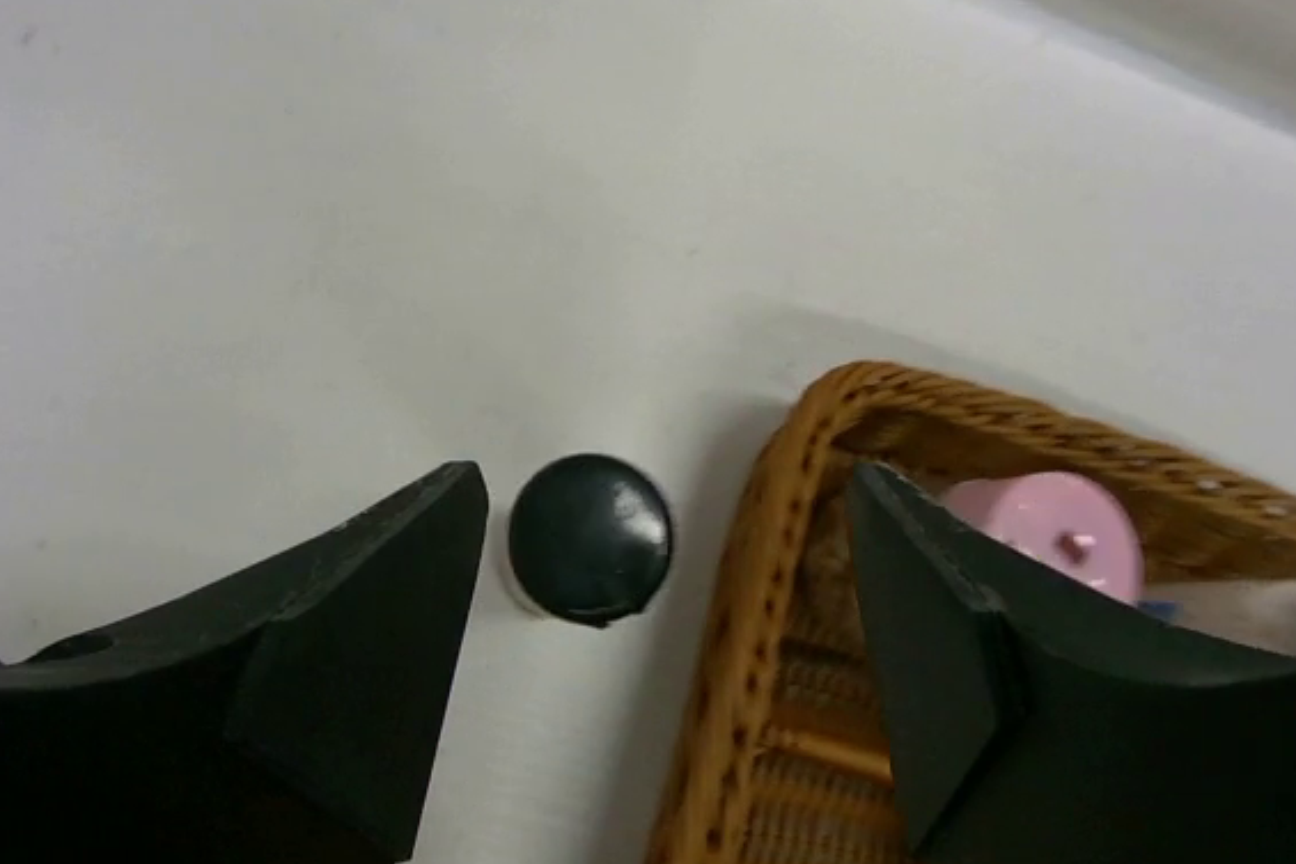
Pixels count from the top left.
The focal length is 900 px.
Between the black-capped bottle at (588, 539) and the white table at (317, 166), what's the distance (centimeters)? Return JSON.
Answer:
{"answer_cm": 19.7}
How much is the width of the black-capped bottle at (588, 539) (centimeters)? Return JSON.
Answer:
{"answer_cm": 4.0}
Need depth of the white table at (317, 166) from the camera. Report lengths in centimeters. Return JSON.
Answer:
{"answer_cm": 32.7}
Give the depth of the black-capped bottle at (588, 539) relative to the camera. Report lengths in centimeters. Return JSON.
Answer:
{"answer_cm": 21.6}
